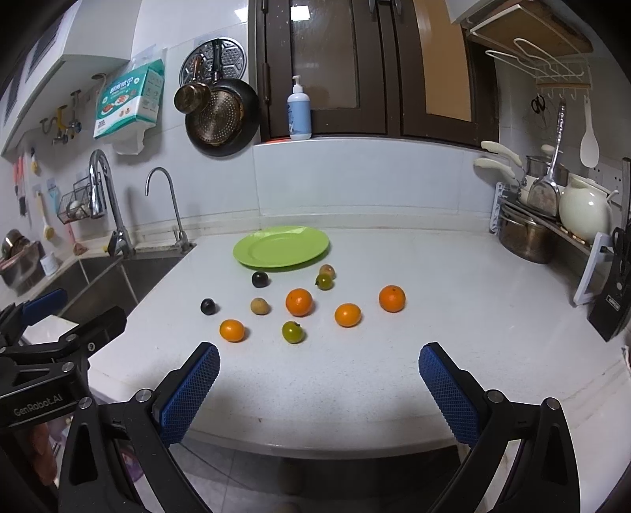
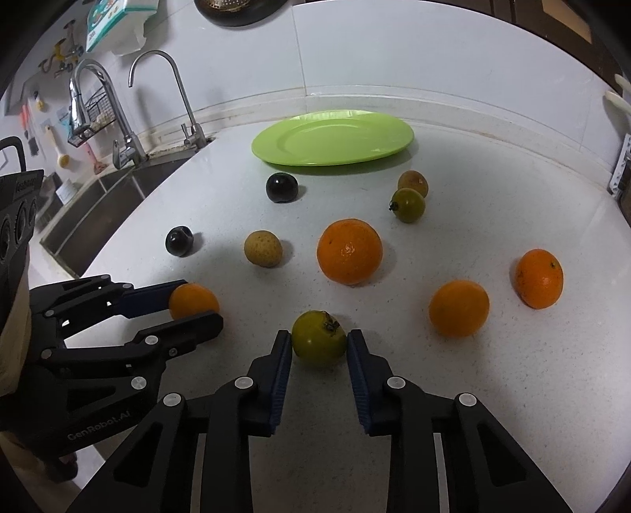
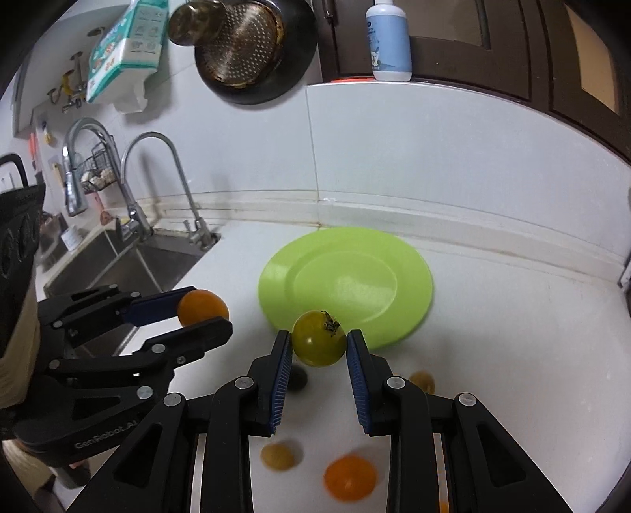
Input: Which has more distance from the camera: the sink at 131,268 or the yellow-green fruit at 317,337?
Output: sink
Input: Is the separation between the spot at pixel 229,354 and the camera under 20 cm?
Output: no
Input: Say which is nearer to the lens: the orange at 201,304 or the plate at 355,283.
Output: orange
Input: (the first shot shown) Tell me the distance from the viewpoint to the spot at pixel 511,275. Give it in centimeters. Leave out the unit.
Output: 42.1
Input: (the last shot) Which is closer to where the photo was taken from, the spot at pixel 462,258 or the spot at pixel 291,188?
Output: spot at pixel 462,258
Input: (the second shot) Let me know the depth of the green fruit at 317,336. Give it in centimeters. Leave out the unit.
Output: 11.1
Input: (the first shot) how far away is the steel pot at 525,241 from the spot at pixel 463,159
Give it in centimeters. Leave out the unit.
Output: 28.5
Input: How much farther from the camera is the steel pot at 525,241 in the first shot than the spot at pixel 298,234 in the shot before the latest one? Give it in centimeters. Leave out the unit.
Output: 26.8
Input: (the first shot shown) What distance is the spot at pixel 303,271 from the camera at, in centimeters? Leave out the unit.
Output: 47.6
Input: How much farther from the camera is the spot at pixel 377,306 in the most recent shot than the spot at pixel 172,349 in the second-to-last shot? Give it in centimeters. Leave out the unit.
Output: 17.6
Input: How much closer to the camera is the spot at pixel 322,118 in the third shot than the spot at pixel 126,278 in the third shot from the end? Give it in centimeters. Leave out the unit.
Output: 29.5
